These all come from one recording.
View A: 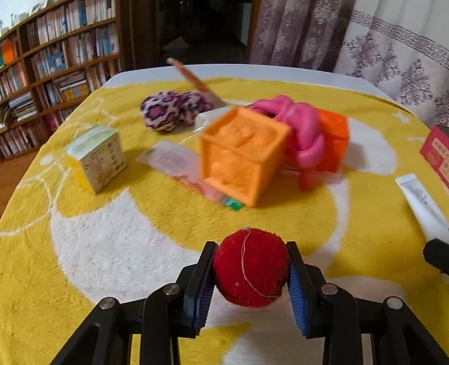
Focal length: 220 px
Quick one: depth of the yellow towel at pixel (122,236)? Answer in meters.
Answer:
0.164
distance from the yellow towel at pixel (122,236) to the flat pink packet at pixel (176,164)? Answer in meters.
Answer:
0.085
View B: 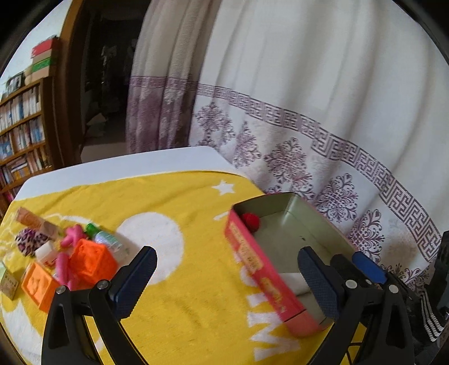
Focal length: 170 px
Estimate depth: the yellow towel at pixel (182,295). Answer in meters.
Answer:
0.206
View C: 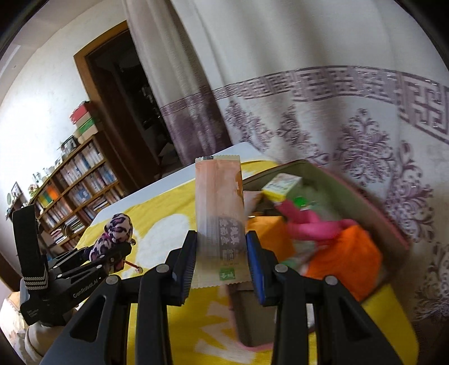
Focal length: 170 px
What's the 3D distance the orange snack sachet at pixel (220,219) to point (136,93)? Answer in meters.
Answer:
3.978
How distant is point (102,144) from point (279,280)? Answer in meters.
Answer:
1.740
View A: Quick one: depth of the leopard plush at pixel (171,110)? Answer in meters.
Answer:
0.248
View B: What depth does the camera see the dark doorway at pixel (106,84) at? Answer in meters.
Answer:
2.299
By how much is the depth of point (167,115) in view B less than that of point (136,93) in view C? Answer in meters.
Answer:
2.337
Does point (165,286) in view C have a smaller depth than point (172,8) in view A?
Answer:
Yep.
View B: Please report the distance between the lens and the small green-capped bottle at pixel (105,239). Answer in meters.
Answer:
0.222
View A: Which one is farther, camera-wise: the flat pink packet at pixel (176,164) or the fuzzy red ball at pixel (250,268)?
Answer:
flat pink packet
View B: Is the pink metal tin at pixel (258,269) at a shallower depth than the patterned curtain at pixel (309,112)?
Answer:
Yep.
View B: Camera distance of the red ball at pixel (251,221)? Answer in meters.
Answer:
0.295
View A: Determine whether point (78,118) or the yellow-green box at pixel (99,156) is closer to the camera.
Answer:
yellow-green box at pixel (99,156)
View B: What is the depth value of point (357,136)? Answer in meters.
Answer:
0.266
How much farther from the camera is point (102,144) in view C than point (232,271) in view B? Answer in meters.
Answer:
1.052
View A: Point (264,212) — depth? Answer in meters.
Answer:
0.182
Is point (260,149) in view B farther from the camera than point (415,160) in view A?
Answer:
Yep.
